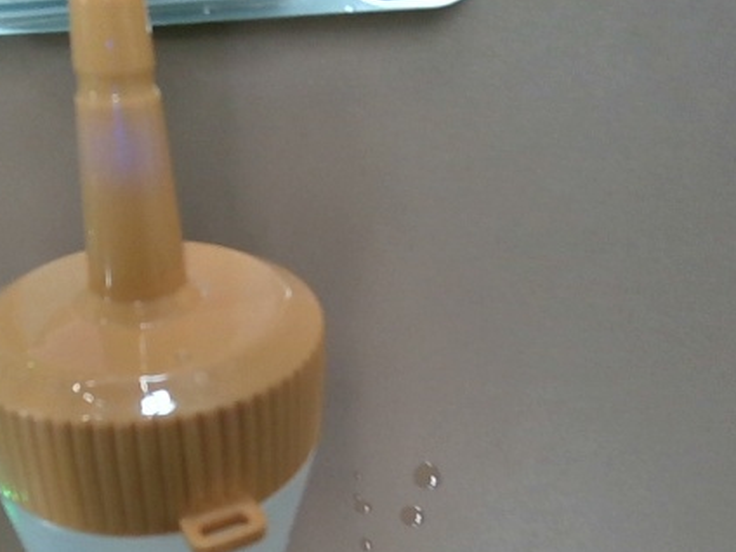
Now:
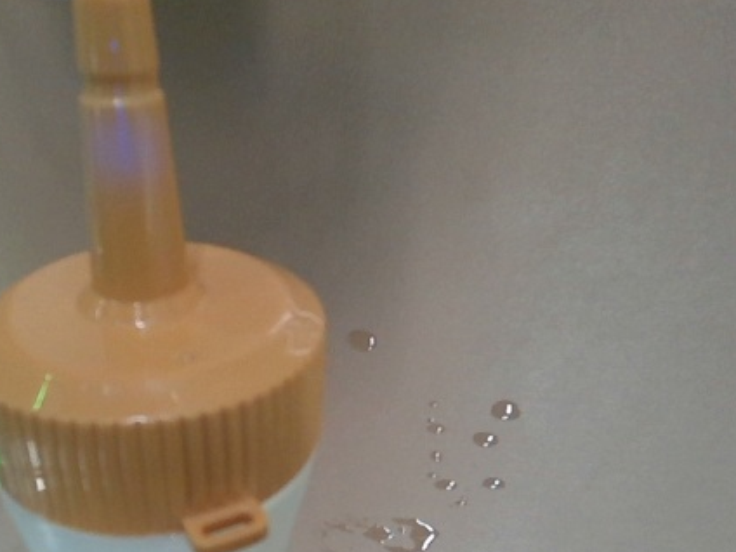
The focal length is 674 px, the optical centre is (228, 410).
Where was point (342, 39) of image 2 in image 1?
[255, 110]
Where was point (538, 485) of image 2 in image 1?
out of view
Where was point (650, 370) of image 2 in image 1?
[550, 415]
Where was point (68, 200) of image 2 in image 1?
[19, 269]
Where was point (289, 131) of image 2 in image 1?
[214, 191]
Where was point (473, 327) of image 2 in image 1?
[385, 379]
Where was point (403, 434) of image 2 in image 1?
[332, 518]
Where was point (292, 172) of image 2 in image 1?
[217, 230]
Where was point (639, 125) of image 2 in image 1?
[491, 171]
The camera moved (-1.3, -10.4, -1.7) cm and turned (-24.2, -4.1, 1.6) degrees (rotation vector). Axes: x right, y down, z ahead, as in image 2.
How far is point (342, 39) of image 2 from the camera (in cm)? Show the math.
Same point in image 1: (255, 110)
Lens distortion: small
With the camera's turn undone = (255, 110) rotated by (24.2, 4.1, -1.6) degrees = (307, -350)
Disparity in y = -350 - 39 = -389 px
Pixels from centre = -350 - 410 = -760 px
Depth = (focal length × move down - pixels from centre × move ahead) / disparity = (674 × (-10.4) - (-760) × (-1.7)) / (-389) = (-7009.6 - 1292) / (-389) = -8301.6 / (-389) = 21.3 cm
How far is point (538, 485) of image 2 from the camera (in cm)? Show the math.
Same point in image 1: out of view, so can't triangulate
Depth by eye ≈ 34.6 cm
